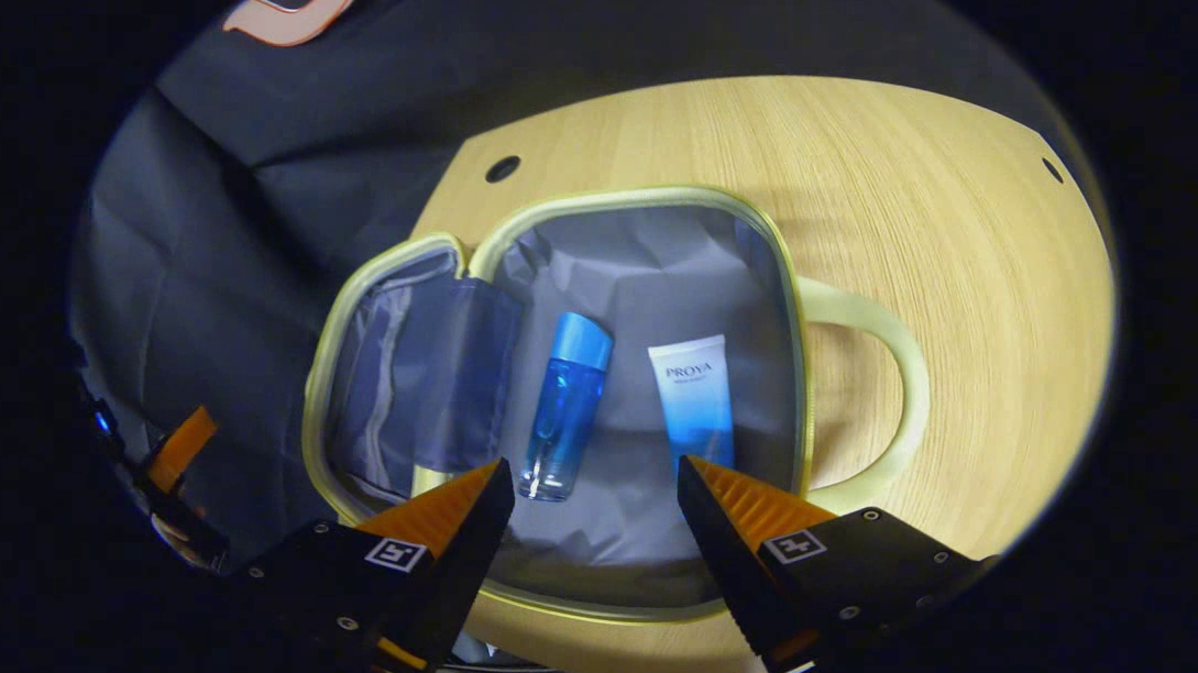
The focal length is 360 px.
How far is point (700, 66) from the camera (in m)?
0.310
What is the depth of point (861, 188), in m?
0.213
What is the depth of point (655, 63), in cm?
31.7
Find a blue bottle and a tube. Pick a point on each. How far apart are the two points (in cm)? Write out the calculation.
Blue bottle: at (574, 377), depth ≈ 23.7 cm
Tube: at (692, 368), depth ≈ 21.8 cm
Offset across the image ≈ 7.6 cm
Depth offset = 23.7 - 21.8 = 1.9 cm
Distance = √(offset across the image² + depth offset²) = √(7.6² + 1.9²) = 7.8 cm
